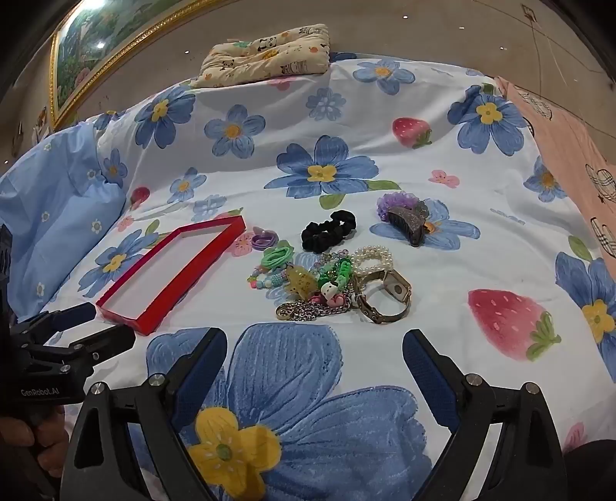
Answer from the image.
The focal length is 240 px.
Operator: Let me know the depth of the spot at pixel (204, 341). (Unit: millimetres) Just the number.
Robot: 97
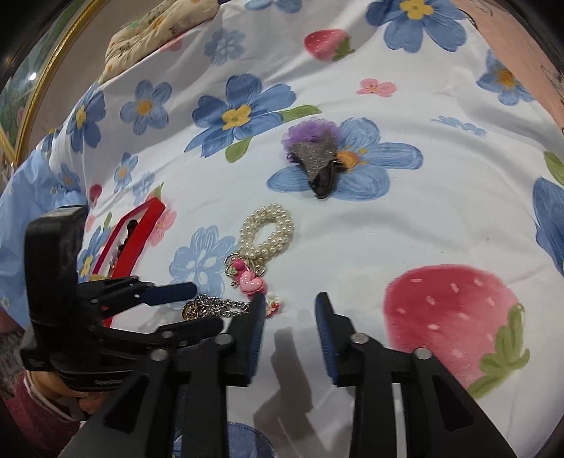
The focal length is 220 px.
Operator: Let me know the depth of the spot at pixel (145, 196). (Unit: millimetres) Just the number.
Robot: 464
